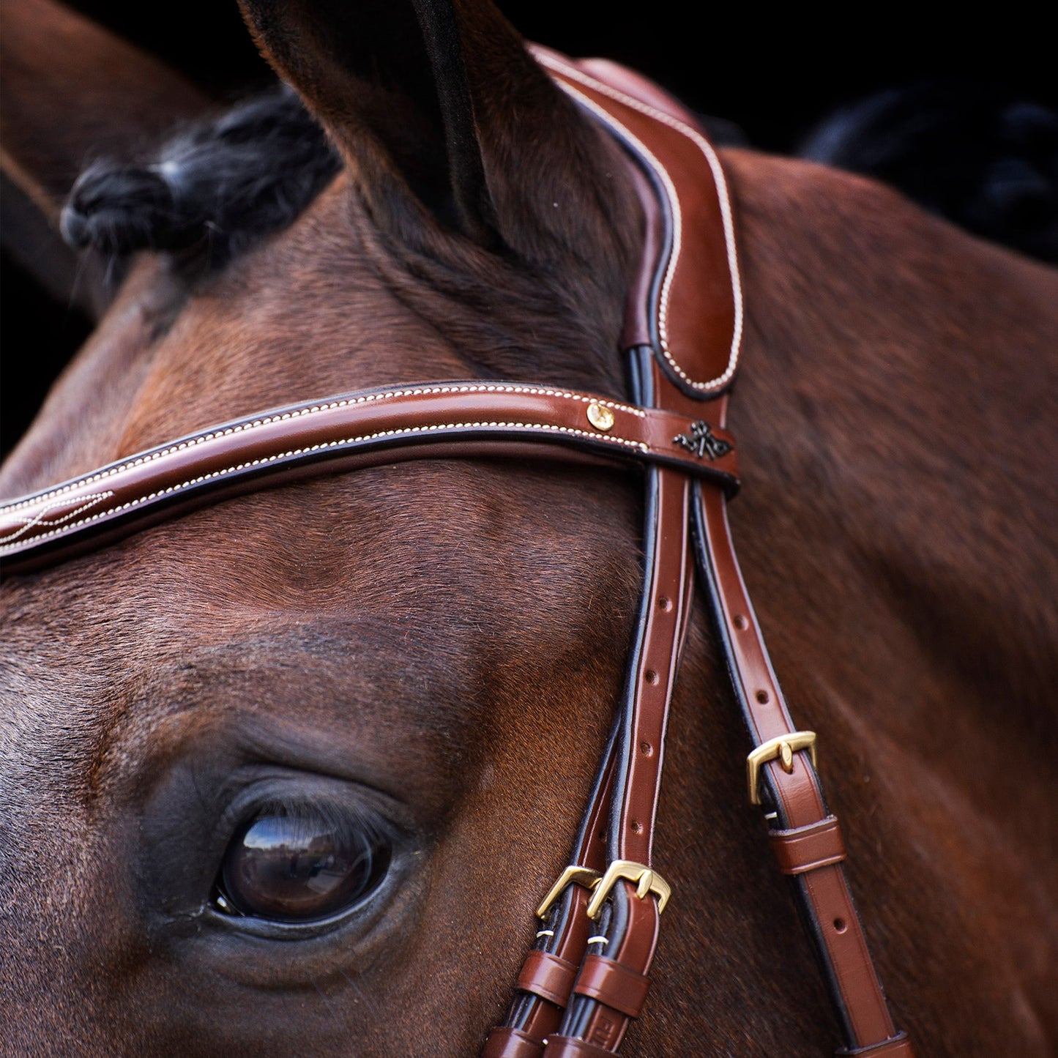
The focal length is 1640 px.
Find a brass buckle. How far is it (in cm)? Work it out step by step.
Position in the image: (630, 875)
Endpoints: (594, 889), (667, 881)
Apparent size = sqrt((667 - 594)^2 + (889 - 881)^2) = 73 px
Real size: about 2.0 cm
Distance from the camera = focal length * real size / apparent size = 1640 * 2.0 / 73 = 44.9 cm
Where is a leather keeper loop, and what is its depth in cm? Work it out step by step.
Position in the image: (808, 846)
Endpoints: (775, 854), (842, 839)
Apparent size = sqrt((842 - 775)^2 + (854 - 839)^2) = 69 px
Real size: about 1.9 cm
Distance from the camera = focal length * real size / apparent size = 1640 * 1.9 / 69 = 45.2 cm
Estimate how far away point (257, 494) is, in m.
0.46
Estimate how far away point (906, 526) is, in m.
0.54
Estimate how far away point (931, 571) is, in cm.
54.0
